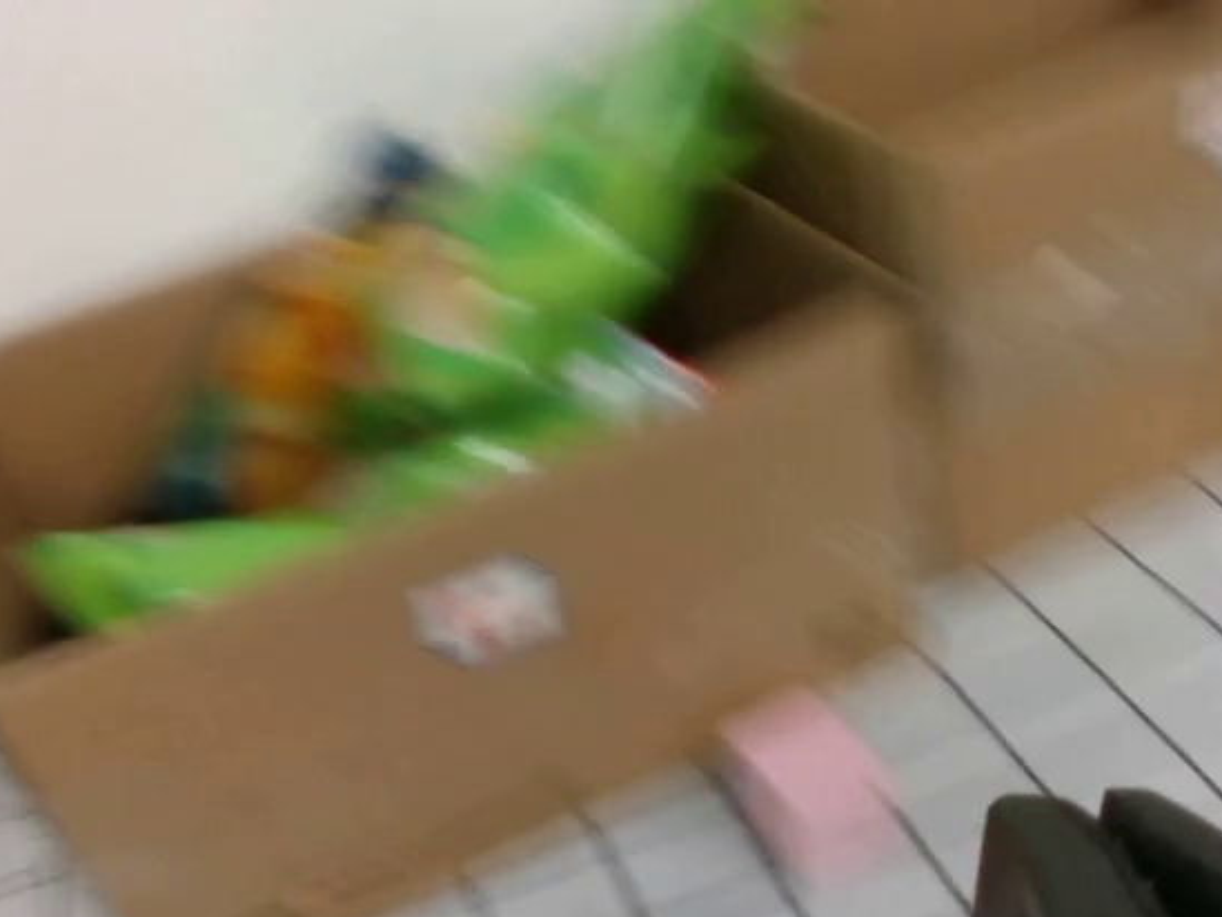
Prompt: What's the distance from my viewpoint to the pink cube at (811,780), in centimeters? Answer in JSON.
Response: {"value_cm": 44.3}

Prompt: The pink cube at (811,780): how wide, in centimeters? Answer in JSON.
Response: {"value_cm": 4.8}

